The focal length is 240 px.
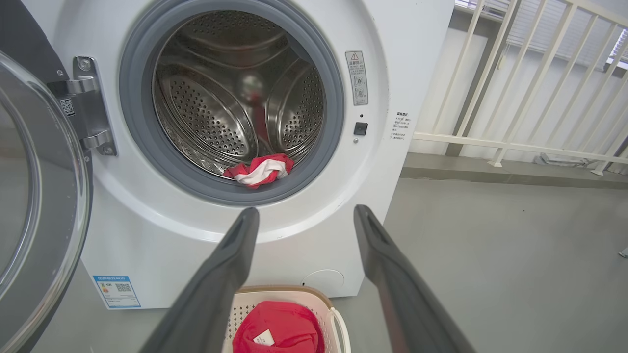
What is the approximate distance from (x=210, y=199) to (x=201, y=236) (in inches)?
3.19

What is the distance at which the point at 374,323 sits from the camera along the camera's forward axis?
60.3cm

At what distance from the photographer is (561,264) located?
2.967 feet

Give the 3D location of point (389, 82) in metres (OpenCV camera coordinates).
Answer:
(0.114, -0.167, 0.368)

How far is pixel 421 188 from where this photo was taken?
1329 mm

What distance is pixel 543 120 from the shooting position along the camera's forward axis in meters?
1.558

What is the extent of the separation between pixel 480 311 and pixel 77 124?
0.978 metres

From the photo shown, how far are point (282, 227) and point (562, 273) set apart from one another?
1.095 m

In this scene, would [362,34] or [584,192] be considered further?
[584,192]

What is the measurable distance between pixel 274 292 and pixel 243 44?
61.2cm

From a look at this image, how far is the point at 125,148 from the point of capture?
0.365m

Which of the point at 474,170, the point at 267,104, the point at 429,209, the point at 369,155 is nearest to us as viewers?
the point at 369,155

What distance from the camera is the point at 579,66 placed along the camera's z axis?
4.654 ft

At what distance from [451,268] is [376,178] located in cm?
58.2

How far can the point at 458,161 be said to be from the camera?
5.331 ft

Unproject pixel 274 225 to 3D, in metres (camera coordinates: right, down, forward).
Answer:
(-0.084, 0.073, 0.488)

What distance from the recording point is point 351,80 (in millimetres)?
374

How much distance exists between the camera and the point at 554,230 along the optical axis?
112.0 cm

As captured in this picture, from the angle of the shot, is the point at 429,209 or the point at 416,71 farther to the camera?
the point at 429,209

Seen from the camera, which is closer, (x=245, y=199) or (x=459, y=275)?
(x=245, y=199)

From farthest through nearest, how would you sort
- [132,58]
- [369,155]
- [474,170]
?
[474,170] → [369,155] → [132,58]

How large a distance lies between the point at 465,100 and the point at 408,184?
29.34 inches

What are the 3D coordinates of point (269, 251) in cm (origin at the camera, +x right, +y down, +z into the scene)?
(-9.6, 12.9, 49.8)
